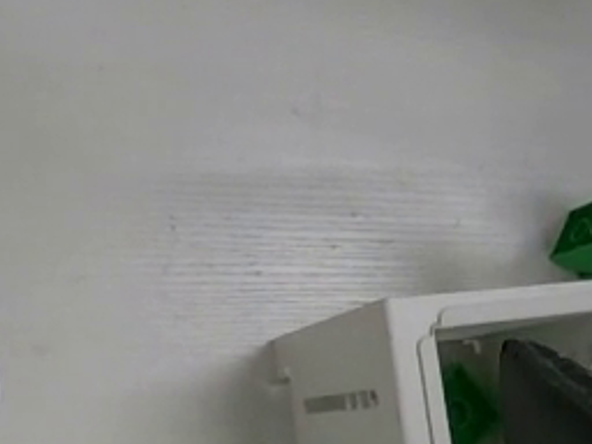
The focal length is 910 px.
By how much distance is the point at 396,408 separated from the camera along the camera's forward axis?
0.956 ft

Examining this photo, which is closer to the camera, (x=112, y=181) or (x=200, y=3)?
(x=112, y=181)

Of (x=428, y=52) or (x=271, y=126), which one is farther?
(x=428, y=52)

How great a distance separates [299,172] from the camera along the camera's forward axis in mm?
442

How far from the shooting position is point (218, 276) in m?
0.418

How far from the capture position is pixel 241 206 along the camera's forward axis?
0.429 meters

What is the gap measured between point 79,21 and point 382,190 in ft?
0.546

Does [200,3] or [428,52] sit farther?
[428,52]

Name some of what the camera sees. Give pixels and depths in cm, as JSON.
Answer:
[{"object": "green lego", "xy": [465, 405], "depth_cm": 39.8}]

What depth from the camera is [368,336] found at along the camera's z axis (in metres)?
0.310

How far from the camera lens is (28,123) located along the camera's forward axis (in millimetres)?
409

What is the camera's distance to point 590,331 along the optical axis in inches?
13.35

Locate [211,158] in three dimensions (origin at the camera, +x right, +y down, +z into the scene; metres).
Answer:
(-0.040, -0.030, 0.430)

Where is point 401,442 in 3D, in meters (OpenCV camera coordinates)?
(0.034, 0.071, 0.291)

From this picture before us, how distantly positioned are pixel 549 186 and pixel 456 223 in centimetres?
5.9

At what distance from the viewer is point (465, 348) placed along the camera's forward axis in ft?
1.366

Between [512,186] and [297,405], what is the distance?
0.172 metres

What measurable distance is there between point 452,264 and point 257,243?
0.100 m
